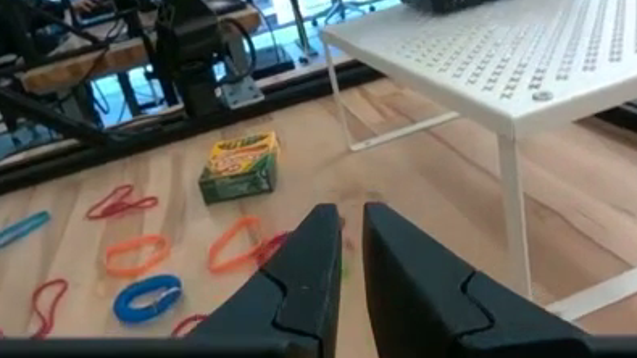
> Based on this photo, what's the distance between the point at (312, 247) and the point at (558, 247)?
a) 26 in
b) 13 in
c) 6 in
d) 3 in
b
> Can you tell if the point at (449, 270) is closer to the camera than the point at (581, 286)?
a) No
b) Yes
b
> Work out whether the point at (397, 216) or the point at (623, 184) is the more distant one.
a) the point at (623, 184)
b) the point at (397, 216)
a
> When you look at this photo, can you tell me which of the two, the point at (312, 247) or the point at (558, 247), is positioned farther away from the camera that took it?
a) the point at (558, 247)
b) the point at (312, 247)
a
